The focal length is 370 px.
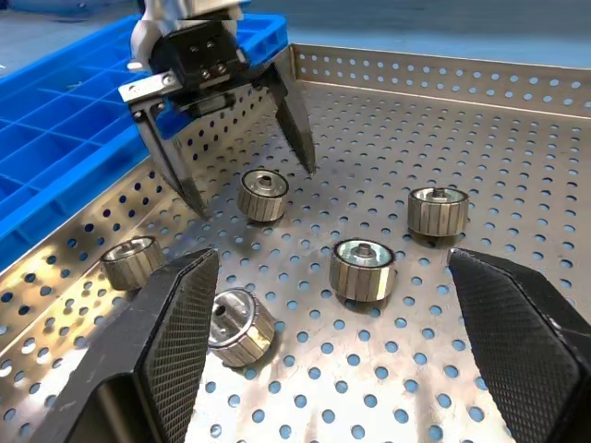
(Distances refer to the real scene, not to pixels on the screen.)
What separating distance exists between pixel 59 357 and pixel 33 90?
0.996ft

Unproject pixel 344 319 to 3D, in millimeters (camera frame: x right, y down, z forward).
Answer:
(32, 56, 211)

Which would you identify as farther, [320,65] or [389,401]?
[320,65]

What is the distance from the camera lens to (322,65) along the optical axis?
1.349 feet

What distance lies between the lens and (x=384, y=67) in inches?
15.02

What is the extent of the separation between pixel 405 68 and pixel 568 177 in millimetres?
185

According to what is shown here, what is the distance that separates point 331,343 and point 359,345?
0.050 ft

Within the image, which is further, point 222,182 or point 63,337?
point 222,182

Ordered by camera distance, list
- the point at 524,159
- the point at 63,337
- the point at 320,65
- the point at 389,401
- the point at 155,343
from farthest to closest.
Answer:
the point at 320,65
the point at 524,159
the point at 63,337
the point at 389,401
the point at 155,343

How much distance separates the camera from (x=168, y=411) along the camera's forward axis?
2.55 inches

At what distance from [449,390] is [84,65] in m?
0.48

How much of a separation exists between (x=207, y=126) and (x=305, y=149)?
0.395 ft

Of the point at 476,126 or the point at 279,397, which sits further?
the point at 476,126

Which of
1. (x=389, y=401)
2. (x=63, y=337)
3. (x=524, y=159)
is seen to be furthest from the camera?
(x=524, y=159)

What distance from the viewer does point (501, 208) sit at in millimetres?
256

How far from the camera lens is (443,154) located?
307 mm

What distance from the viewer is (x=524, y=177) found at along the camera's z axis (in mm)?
278

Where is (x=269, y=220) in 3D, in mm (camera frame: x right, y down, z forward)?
(-16, -3, 271)

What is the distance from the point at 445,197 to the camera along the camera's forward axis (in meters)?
0.24

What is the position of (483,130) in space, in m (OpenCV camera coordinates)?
(0.175, -0.085, 0.325)

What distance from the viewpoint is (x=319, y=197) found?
0.29 meters

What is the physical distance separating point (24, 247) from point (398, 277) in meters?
0.23

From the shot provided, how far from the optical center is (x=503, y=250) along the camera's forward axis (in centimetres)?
23.0
